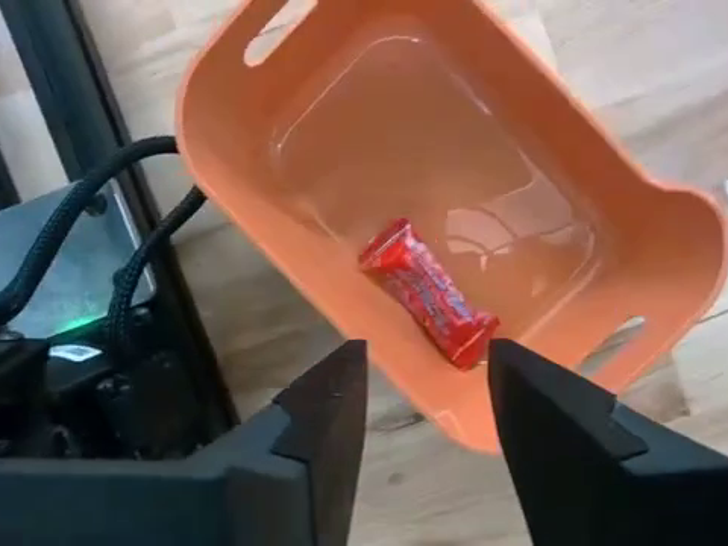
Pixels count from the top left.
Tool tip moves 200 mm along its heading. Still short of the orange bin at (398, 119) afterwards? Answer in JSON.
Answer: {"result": false}
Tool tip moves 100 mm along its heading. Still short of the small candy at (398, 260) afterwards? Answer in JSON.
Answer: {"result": false}
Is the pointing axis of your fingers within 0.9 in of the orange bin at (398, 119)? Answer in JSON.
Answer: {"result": false}
